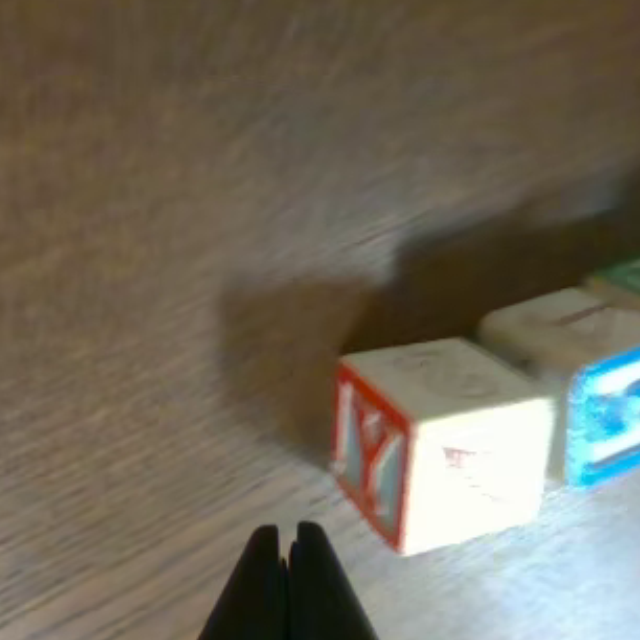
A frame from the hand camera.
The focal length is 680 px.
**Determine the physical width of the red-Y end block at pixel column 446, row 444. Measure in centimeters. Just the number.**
5

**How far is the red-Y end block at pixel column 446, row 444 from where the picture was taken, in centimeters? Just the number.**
13

